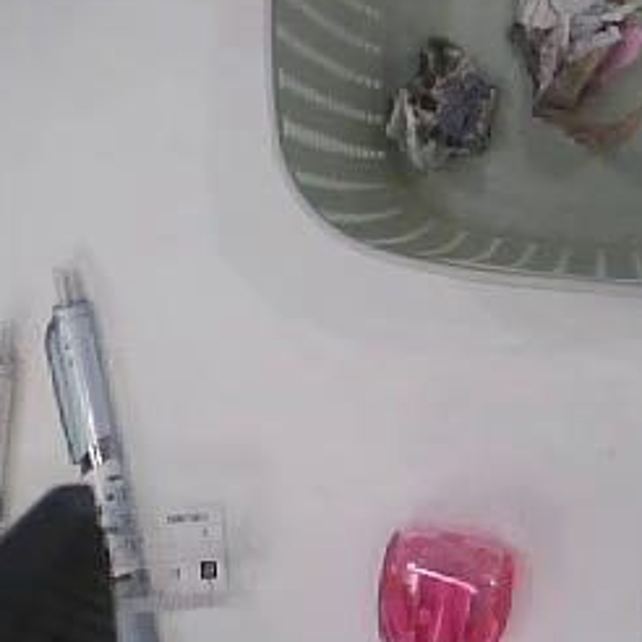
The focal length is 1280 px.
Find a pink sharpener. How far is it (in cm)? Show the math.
Location: (447, 583)
Edges: (379, 597), (508, 619)
Size in pixels = √((508 − 379)² + (619 − 597)²) = 131 px
Real size ≈ 3.7 cm
Depth = focal length × real size / size in pixels = 1280 × 3.7 / 131 = 36.2 cm
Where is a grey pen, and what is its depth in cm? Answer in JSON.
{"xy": [76, 356], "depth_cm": 39.1}
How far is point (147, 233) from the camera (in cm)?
39.9
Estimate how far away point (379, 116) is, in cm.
37.5
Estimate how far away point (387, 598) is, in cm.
36.3
